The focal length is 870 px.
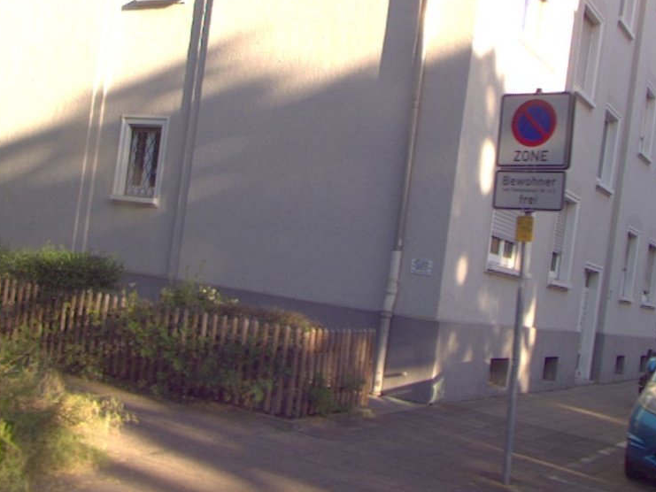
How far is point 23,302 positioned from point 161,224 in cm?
358

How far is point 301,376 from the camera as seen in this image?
26.7 ft

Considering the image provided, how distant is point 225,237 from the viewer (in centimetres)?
1253

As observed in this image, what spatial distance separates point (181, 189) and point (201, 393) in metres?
5.03

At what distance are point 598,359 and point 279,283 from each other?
8.94m

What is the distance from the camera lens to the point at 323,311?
11513mm

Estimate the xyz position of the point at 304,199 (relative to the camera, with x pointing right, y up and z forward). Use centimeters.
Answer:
(-32, 60, 1191)

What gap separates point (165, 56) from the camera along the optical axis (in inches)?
534

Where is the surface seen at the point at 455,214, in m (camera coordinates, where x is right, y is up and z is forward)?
(1.58, 0.36, 10.87)

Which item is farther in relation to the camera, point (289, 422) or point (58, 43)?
point (58, 43)

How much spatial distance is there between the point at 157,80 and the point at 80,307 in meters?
5.22

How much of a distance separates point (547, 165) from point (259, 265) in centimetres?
586

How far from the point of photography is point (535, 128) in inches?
283

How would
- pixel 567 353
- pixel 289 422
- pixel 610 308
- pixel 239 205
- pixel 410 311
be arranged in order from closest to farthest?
pixel 289 422, pixel 410 311, pixel 239 205, pixel 567 353, pixel 610 308

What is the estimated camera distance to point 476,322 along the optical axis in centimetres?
1177

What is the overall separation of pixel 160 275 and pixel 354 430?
18.7 ft

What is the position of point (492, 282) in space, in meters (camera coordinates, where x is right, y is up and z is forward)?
(2.29, -0.50, 12.25)

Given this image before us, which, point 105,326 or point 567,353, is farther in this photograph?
point 567,353

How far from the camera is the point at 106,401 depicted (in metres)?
8.02

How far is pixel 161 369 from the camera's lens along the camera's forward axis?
8.81 metres

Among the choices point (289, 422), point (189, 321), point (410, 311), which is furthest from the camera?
point (410, 311)

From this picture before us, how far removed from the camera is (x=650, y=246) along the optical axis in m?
21.1

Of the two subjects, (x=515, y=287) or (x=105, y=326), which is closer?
(x=105, y=326)
